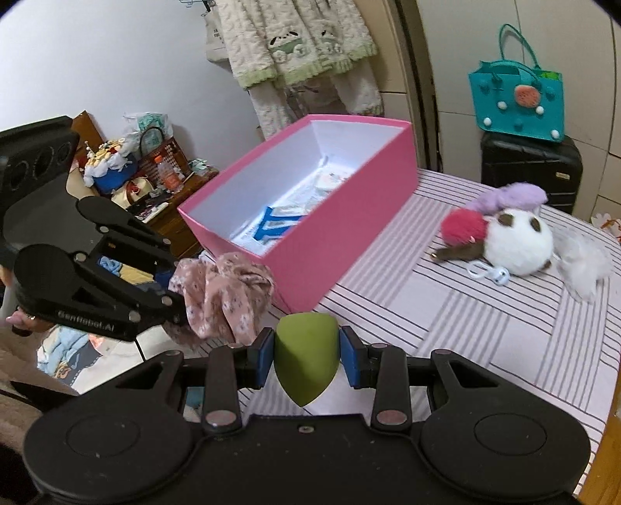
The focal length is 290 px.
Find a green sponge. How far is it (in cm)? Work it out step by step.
Location: (307, 339)
Endpoints: (304, 313), (308, 403)
Span in pixels = √((308 − 304)² + (403 − 313)²) = 90 px
Actual span ≈ 4.6 cm
Depth = focal length × actual span / span in pixels = 290 × 4.6 / 90 = 14.8 cm
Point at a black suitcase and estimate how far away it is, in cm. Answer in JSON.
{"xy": [509, 158], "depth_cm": 65.6}
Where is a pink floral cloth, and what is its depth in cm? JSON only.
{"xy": [227, 295], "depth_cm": 15.8}
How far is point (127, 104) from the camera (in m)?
0.992
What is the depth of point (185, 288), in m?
0.154
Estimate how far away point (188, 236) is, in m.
1.145
